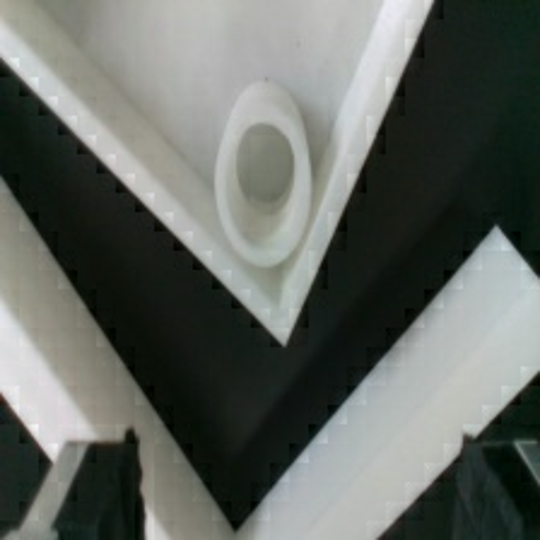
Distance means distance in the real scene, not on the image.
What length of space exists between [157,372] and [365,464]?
0.096 m

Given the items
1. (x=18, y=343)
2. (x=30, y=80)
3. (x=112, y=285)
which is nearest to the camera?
(x=30, y=80)

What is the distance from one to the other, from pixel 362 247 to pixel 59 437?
0.431 feet

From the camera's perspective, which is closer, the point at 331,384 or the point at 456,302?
the point at 456,302

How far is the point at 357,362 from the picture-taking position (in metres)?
0.173

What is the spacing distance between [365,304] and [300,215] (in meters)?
0.052

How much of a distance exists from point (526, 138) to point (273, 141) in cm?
9.9

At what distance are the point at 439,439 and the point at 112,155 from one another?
13.5cm

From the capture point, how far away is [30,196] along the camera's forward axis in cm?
16.0

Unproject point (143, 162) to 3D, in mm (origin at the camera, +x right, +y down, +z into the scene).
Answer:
(-45, -20, 130)

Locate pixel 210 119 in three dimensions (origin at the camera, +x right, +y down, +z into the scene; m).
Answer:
(-0.025, -0.032, 0.149)

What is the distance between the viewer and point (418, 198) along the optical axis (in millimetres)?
155

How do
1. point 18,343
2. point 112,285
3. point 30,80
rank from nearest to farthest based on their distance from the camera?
1. point 30,80
2. point 18,343
3. point 112,285

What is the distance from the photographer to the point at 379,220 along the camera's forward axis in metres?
0.158

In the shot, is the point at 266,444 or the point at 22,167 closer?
the point at 22,167

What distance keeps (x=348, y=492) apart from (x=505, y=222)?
3.53 inches

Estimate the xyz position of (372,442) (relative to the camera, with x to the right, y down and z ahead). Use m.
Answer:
(0.040, 0.040, 0.154)

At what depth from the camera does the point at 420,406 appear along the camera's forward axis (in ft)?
0.487

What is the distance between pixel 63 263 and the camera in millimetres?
166

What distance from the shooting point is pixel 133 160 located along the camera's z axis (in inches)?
5.03

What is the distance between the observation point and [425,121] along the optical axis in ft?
0.486

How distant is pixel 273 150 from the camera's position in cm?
15.2

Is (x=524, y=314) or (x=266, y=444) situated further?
(x=266, y=444)
